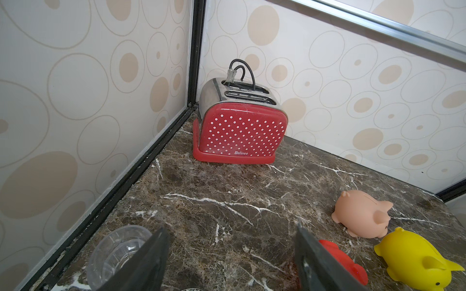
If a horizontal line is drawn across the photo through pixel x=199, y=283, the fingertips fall above it.
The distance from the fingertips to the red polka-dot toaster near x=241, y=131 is 35.5 centimeters.
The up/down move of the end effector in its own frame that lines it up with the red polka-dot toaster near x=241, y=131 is 7.8 centimeters down.
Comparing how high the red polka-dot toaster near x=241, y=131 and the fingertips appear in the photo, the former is higher.
